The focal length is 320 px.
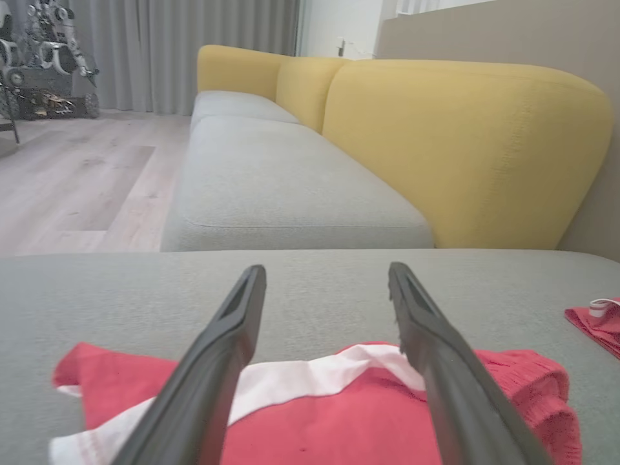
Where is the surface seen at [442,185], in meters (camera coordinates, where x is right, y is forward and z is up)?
(0.312, 0.735, 0.111)

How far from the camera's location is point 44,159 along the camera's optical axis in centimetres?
168.7

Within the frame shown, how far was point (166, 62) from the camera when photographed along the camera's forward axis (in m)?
3.161

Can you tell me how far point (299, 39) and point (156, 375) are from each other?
360.4 cm

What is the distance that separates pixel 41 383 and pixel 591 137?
90.0cm

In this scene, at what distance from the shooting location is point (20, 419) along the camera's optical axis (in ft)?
0.637

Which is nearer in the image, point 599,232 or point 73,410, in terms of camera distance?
point 73,410

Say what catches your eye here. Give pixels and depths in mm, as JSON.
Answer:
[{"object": "longer grey seat", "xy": [280, 187], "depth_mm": 676}, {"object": "yellow backrest", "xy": [467, 148], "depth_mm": 667}]

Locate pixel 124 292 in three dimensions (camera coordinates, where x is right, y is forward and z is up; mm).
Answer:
(-184, 316, -60)

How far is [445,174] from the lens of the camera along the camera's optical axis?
72.4 centimetres

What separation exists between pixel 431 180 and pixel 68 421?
77.4 cm

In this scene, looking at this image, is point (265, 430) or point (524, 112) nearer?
point (265, 430)

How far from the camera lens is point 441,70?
817 millimetres

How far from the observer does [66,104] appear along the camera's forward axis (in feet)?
8.443

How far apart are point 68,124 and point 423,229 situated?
111.36 inches

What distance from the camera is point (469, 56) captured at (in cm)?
106.3

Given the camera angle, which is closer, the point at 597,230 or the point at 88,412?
the point at 88,412

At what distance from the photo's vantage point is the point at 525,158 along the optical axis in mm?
588
